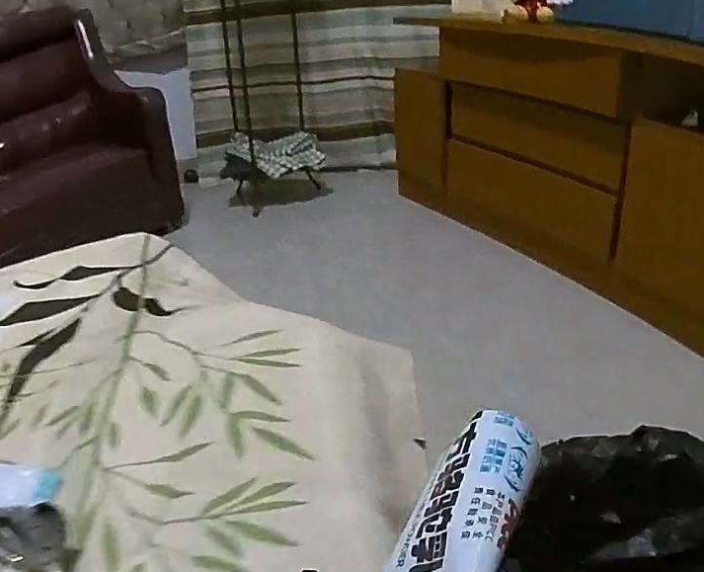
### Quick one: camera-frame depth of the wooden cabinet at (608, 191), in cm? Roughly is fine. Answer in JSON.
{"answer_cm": 138}

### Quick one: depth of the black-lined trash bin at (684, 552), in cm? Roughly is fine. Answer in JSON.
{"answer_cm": 31}

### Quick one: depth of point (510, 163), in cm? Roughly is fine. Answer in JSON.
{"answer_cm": 166}

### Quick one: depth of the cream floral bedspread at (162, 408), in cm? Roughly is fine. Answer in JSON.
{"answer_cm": 24}

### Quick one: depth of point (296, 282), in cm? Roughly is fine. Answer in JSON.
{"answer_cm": 169}

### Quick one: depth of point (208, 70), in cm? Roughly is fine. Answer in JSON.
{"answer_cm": 242}

